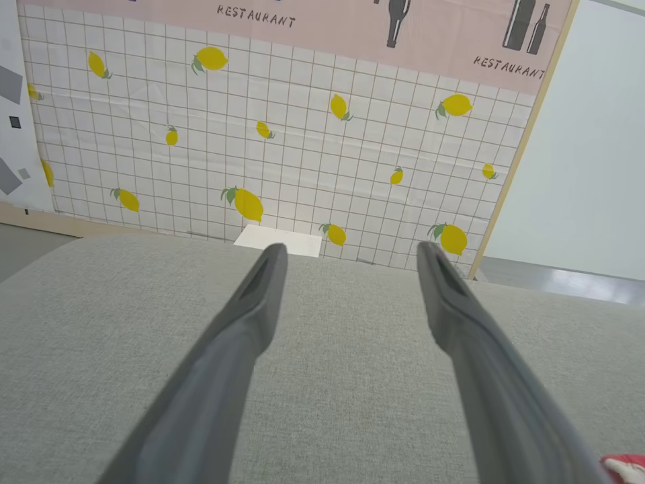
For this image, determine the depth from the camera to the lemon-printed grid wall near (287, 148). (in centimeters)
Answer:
83.6 cm.
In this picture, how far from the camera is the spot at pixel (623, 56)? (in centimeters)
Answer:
82.6 cm.
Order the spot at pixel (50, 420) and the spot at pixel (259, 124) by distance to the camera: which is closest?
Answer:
The spot at pixel (50, 420).
